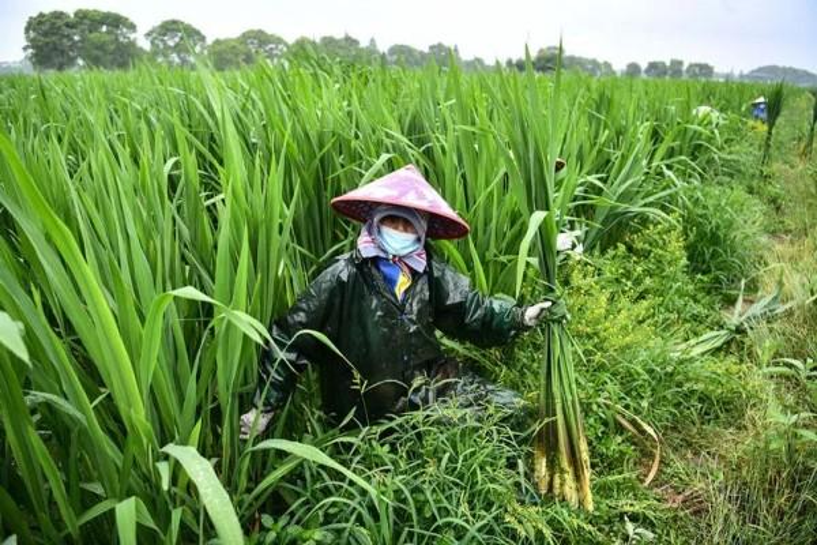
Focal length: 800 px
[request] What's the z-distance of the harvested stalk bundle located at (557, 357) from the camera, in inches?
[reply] The harvested stalk bundle located at (557, 357) sits about 98.1 in away.
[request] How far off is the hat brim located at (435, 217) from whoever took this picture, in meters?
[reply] Around 2.626 m.
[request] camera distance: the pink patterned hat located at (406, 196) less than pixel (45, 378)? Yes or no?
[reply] no
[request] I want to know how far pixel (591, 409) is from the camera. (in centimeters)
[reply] About 282.8 cm from the camera.
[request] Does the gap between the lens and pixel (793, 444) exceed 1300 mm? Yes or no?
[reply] yes
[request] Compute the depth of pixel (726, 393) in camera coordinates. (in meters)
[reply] 3.053 m.
